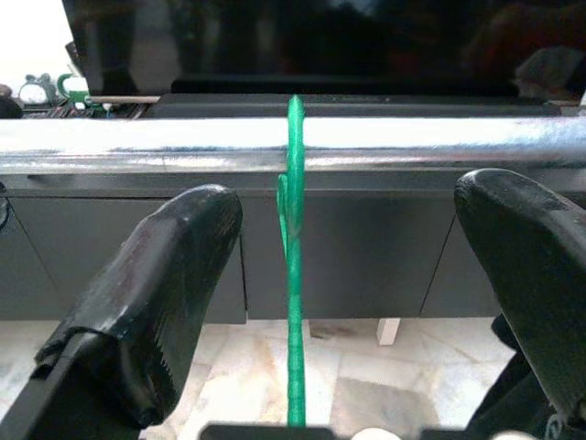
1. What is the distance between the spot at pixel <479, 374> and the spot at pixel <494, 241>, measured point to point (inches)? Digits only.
41.4
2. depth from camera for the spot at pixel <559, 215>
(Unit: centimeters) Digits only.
7.0
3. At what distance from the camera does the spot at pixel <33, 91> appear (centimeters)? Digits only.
89.1
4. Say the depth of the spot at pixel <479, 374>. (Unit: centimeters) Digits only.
95.6
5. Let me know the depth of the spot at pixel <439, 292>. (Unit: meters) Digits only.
0.791
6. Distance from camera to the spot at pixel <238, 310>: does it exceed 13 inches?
yes
